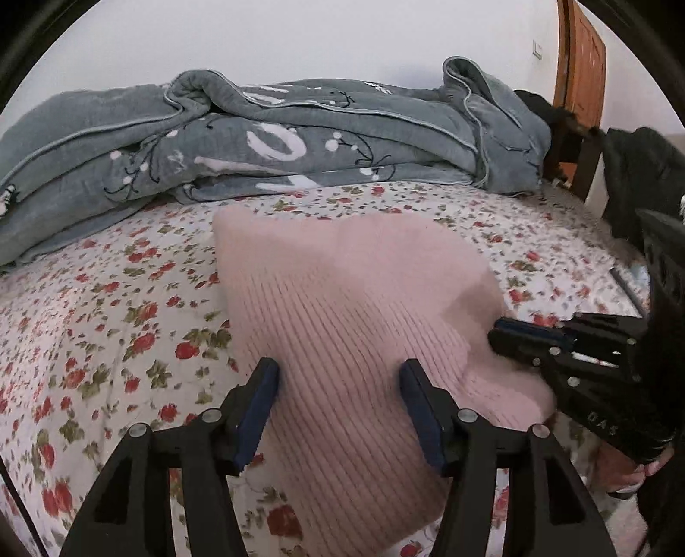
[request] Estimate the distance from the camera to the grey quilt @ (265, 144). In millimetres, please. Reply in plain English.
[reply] The depth at the grey quilt @ (265, 144) is 359 mm.
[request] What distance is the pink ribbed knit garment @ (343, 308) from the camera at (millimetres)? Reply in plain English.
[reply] The z-distance from the camera to the pink ribbed knit garment @ (343, 308) is 137 mm.
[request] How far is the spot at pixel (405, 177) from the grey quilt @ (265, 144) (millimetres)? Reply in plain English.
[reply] distance from the spot at pixel (405, 177) to the grey quilt @ (265, 144) is roughly 267 mm
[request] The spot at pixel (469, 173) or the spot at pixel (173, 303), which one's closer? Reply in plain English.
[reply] Comparing how far the spot at pixel (173, 303) and the spot at pixel (469, 173) are from the camera, the nearer is the spot at pixel (173, 303).
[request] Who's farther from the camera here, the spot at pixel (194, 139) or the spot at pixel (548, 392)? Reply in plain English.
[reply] In terms of distance to the camera, between the spot at pixel (194, 139) and the spot at pixel (548, 392) the larger belongs to the spot at pixel (194, 139).
